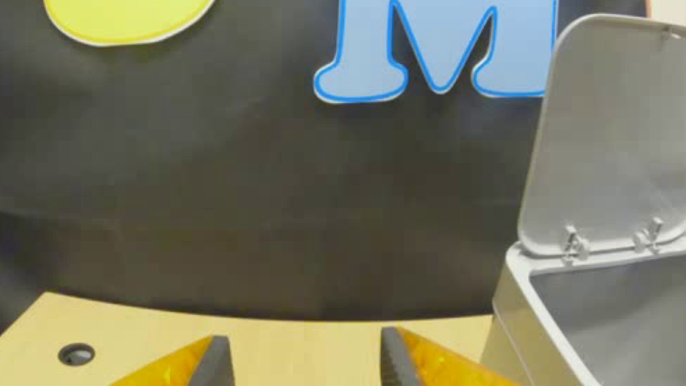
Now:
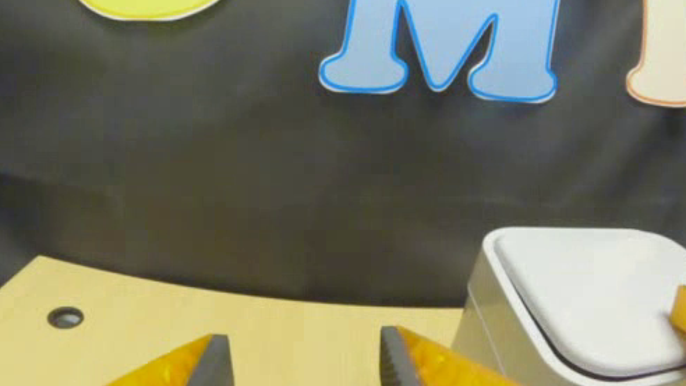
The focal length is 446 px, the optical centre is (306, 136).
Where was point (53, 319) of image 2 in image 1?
[65, 356]
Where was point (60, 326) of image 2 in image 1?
[72, 363]
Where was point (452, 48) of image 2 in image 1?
[452, 46]
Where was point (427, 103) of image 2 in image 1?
[431, 107]
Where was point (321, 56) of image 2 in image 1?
[315, 66]
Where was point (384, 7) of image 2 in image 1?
[376, 9]
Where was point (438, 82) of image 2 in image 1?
[440, 84]
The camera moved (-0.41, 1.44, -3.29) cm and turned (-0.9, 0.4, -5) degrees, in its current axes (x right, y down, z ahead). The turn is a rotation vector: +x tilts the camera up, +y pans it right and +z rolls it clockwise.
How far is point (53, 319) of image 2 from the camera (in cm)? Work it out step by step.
Match in image 1: (65, 356)
Lens distortion: too large to triangulate
Depth ≈ 59.2 cm
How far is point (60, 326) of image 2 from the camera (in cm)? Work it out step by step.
Match in image 1: (72, 363)
Lens distortion: too large to triangulate
Depth ≈ 57.7 cm
